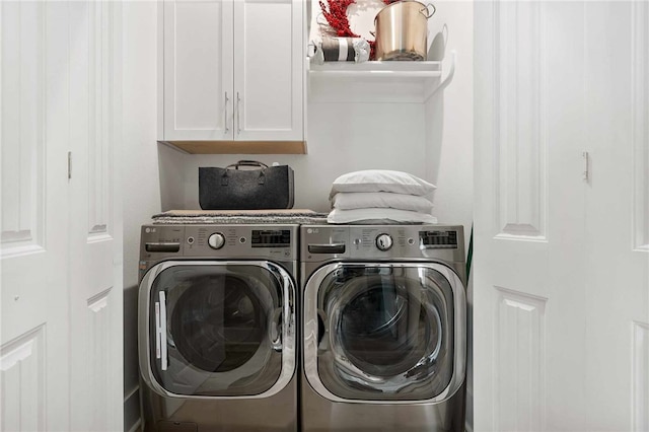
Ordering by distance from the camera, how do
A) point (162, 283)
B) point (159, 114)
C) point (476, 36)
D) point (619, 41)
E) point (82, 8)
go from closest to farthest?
point (619, 41)
point (82, 8)
point (476, 36)
point (162, 283)
point (159, 114)

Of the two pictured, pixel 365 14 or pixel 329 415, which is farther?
pixel 365 14

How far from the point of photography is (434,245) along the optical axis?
1454 mm

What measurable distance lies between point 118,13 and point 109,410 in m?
1.08

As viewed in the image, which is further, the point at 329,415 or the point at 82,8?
the point at 329,415

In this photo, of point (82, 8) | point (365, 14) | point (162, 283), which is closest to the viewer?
point (82, 8)

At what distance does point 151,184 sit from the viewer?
177 centimetres

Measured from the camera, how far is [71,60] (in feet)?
2.69

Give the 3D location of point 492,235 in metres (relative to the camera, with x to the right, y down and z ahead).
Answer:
(0.46, 0.05, 1.04)

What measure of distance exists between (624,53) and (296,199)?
1687 mm

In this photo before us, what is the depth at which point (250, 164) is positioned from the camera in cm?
182

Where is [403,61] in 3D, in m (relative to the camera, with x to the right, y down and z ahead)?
(0.40, -0.78, 1.90)

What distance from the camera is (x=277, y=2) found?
5.85 feet

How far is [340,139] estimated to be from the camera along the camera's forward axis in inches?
87.1

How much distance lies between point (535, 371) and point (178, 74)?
1.82 meters

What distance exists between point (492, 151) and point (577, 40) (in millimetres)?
314

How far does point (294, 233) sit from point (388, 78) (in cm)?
109

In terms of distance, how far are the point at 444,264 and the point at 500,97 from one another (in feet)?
2.20

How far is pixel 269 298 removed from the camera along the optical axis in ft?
4.74

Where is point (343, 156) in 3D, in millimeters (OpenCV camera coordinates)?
(110, -348, 2211)

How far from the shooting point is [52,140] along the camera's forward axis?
0.76m

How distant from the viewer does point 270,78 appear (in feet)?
5.88

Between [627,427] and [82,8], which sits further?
[82,8]
